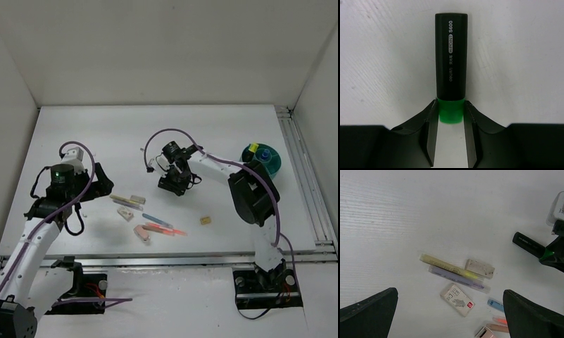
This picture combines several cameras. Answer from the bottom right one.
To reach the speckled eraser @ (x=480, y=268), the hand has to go right.
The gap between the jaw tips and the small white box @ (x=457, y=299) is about 143 millimetres.
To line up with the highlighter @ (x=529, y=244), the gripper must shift right.
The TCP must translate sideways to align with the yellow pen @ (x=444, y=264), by 14 millimetres to the left.
